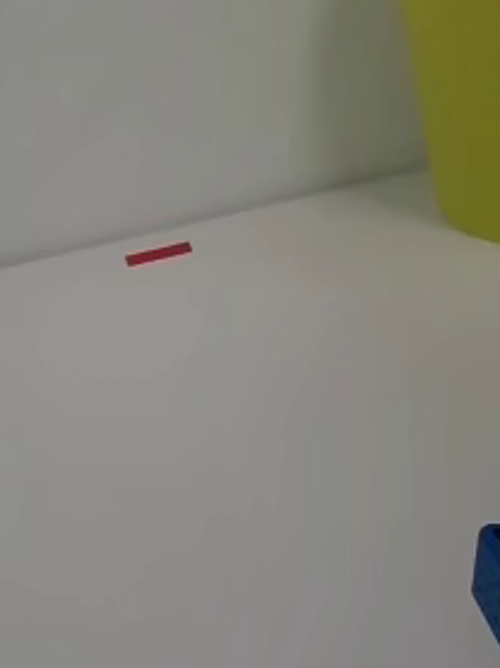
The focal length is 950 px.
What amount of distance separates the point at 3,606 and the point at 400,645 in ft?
0.506

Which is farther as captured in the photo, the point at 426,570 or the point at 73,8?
the point at 73,8

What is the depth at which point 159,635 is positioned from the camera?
0.347 metres

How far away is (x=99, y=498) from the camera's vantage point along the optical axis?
0.427 metres

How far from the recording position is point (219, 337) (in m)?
0.540

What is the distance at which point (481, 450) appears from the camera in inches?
16.42

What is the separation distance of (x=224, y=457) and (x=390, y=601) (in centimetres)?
11.8

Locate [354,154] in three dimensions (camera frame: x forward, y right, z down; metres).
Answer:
(0.693, 0.074, -0.130)

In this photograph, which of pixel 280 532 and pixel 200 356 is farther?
pixel 200 356

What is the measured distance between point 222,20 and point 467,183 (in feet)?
0.640

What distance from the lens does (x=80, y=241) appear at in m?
0.681

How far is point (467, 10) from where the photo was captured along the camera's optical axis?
51.3 centimetres

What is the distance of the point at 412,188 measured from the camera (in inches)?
26.76

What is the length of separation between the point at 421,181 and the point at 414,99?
5.8 centimetres

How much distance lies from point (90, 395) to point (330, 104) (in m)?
0.293

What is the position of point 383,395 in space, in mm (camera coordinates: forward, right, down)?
(465, 63, 29)

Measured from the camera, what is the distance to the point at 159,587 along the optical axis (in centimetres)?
37.0

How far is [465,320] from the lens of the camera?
0.514 meters

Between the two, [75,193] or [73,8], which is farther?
[75,193]

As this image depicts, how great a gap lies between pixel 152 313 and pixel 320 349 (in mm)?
119

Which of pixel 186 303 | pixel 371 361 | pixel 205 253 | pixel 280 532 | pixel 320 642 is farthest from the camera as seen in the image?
pixel 205 253

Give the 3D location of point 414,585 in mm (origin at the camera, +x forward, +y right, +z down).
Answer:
(352, 58, 90)

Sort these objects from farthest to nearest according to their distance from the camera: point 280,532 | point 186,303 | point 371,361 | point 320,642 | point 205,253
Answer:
point 205,253 > point 186,303 > point 371,361 > point 280,532 > point 320,642
